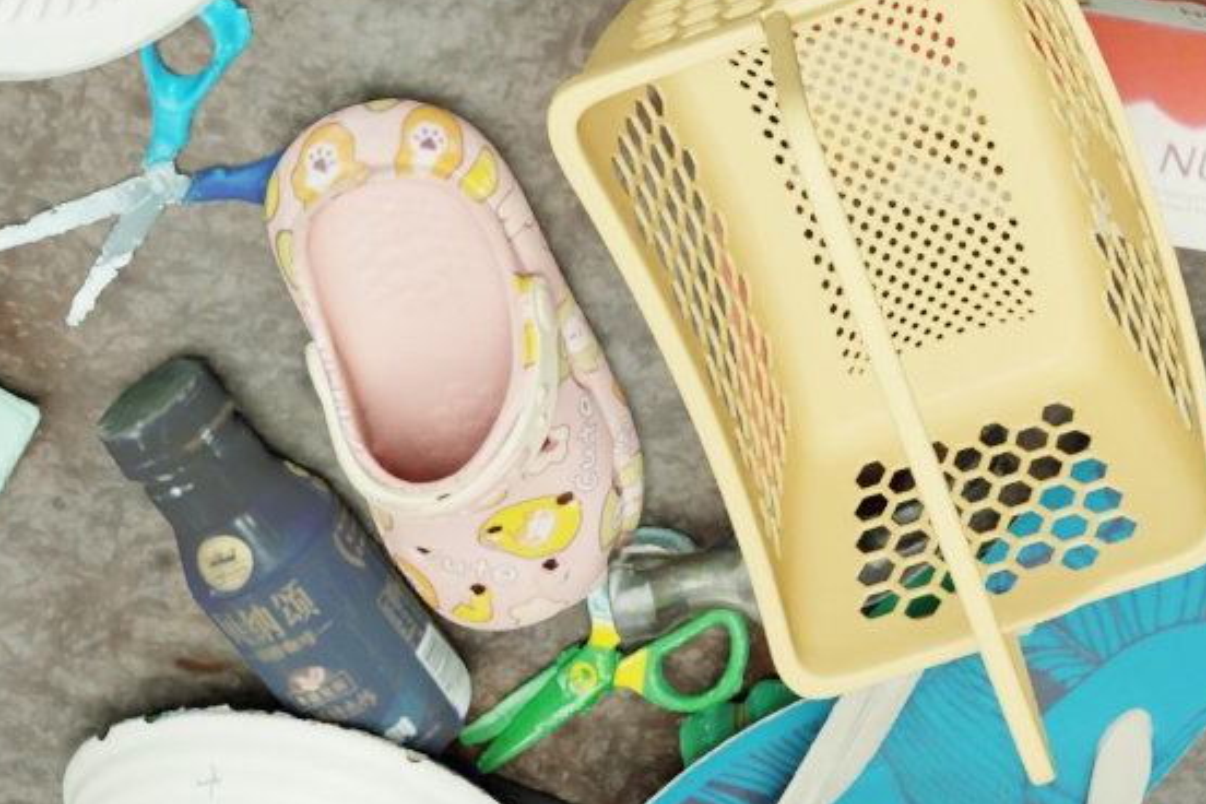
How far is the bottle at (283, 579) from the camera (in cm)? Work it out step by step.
Opposite edges: (131, 383), (441, 754)
True size parallel to the image plane ~ 16.0 cm
Size in pixels = sqrt((441 - 131)**2 + (754 - 383)**2) = 483 px
Focal length ~ 2000 px
Depth = focal length * true size / size in pixels = 2000 * 16.0 / 483 = 66.3 cm
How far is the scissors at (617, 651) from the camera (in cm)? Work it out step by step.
Opposite edges: (688, 538), (482, 772)
True size parallel to the image plane ~ 11.0 cm
Size in pixels = sqrt((688 - 482)**2 + (772 - 538)**2) = 312 px
Depth = focal length * true size / size in pixels = 2000 * 11.0 / 312 = 70.5 cm
